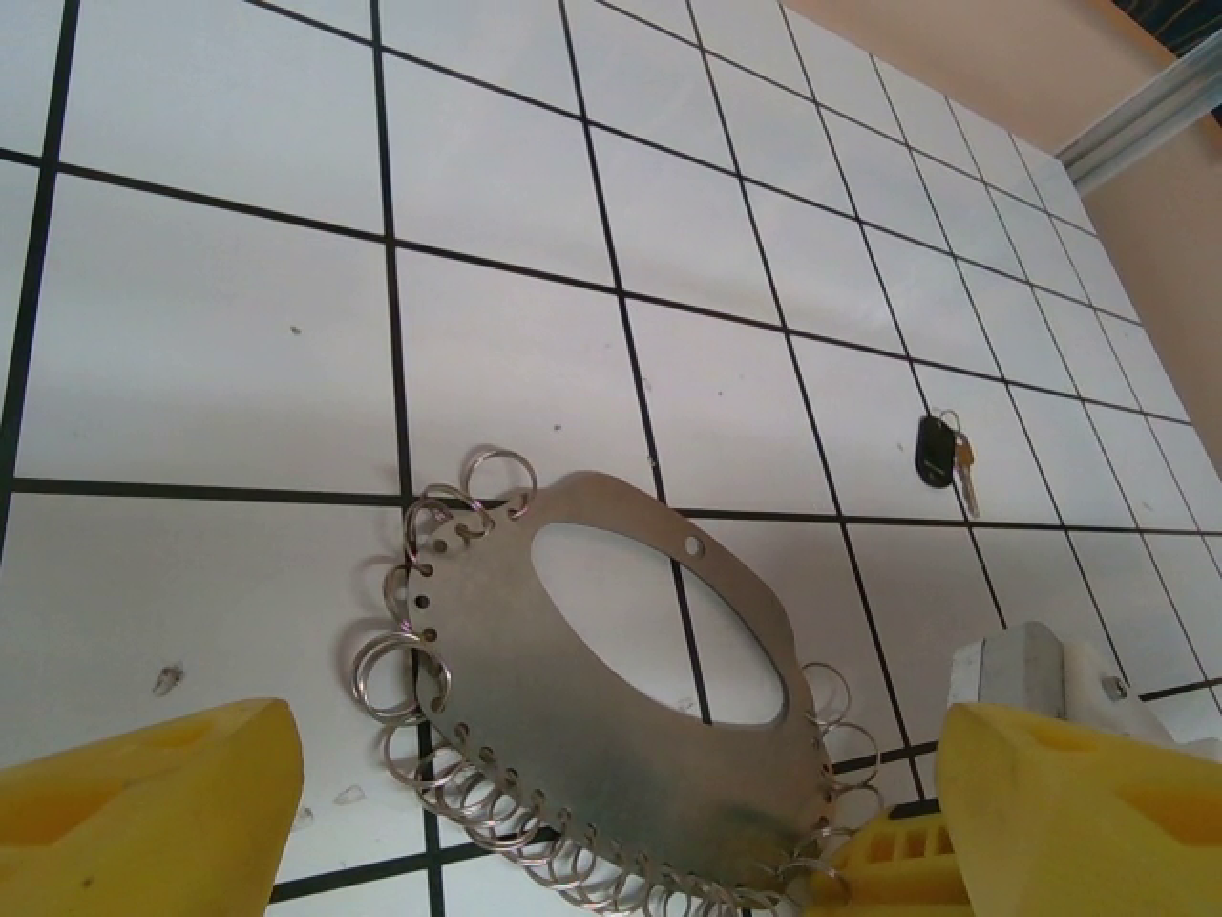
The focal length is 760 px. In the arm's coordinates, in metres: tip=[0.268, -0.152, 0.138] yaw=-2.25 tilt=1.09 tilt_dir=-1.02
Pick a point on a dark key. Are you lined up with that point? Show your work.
Dark key: pixel (936, 434)
Spot straight below the gripper: (338, 815)
Error right in the picture ≈ 0.281 m
Error up in the picture ≈ 0.200 m
Picture right, in the arm's axes = (cos(yaw), sin(yaw)) = (cos(-2.25), sin(-2.25)) = (-0.628, -0.778)
Picture up, in the arm's axes = (-sin(yaw), cos(yaw)) = (0.778, -0.628)
Move = error right × picture right + error up × picture up = 0.281 × (-0.628, -0.778) + 0.200 × (0.778, -0.628) = (-0.021, -0.344) m
Goal = tip + move = (0.268, -0.152) + (-0.021, -0.344) = (0.247, -0.496) m
Distance to move = √((-0.021)² + (-0.344)²) = 0.345 m
Lined up (within 0.02 m)? 0.345 ≥ 0.02, so no
